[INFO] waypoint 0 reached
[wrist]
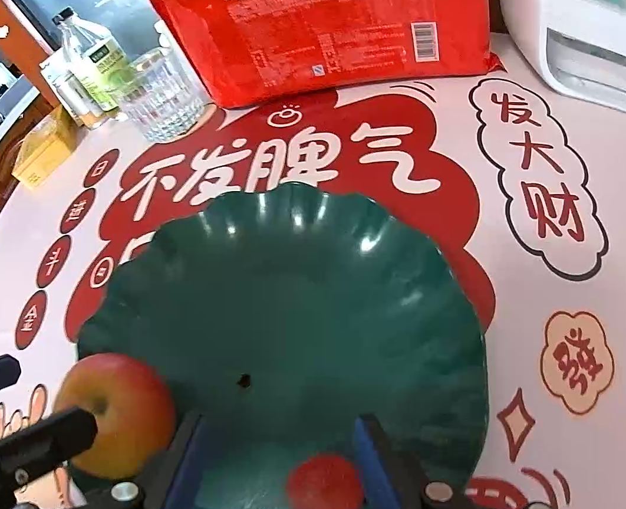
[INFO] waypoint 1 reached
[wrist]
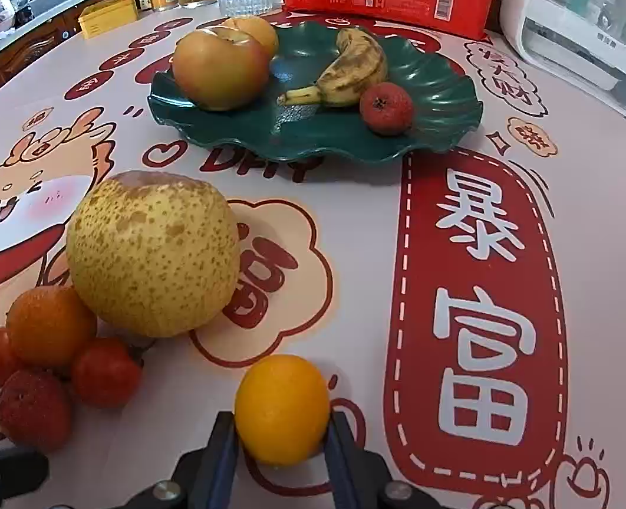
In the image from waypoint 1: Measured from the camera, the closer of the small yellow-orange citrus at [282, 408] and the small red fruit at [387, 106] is the small yellow-orange citrus.
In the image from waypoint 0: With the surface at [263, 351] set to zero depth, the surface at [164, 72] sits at 13.1 cm.
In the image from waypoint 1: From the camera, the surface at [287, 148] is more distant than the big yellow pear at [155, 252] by 8.8 cm.
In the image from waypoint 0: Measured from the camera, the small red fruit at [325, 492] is 11.7 cm away.
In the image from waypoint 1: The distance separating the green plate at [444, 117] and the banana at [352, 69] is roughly 6.7 cm.
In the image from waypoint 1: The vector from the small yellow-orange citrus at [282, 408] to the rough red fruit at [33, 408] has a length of 9.6 cm.
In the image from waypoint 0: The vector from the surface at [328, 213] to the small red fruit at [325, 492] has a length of 14.2 cm.
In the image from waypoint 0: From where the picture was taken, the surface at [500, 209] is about 20.8 cm away.
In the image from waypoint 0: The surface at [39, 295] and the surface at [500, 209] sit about 40.4 cm from each other.
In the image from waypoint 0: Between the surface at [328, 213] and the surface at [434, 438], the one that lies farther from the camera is the surface at [328, 213].
